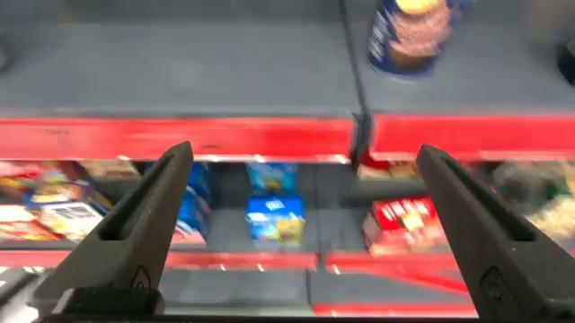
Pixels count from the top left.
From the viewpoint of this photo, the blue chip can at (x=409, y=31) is 0.248 m away.
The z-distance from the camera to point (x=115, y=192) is 0.680 m.
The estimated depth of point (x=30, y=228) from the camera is 0.592 m.
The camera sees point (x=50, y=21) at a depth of 0.358 m.
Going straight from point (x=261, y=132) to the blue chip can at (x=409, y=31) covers 0.154 m.
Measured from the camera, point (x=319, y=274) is 0.948 m away.
